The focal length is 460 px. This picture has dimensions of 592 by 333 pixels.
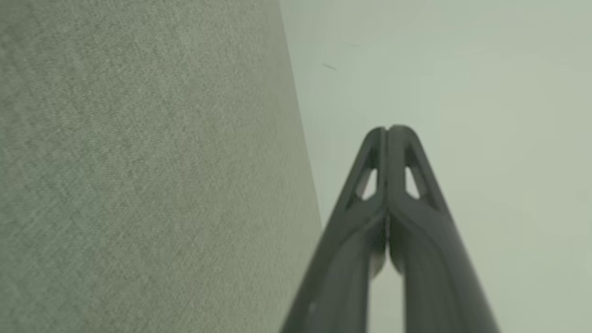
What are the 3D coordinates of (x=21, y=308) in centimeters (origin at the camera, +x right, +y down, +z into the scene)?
(-9.2, 4.8, 17.4)

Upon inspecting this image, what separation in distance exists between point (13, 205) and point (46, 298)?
3.9 cm

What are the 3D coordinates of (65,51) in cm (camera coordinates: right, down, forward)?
(-8.6, -4.4, 18.5)

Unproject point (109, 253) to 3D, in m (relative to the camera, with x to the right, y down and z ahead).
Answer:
(-0.080, 0.037, 0.216)

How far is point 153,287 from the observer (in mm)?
248

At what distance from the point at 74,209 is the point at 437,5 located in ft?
1.385

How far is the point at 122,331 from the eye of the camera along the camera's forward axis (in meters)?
0.229

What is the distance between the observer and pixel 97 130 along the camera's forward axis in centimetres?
20.4

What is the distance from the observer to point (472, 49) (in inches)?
19.42

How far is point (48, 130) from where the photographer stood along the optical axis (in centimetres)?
18.0

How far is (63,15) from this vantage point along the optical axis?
0.183m

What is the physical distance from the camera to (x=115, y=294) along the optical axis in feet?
0.727

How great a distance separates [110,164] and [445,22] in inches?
15.86

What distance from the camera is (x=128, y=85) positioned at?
0.221 metres

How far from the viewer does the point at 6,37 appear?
161mm

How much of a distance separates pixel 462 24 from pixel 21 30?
437 mm
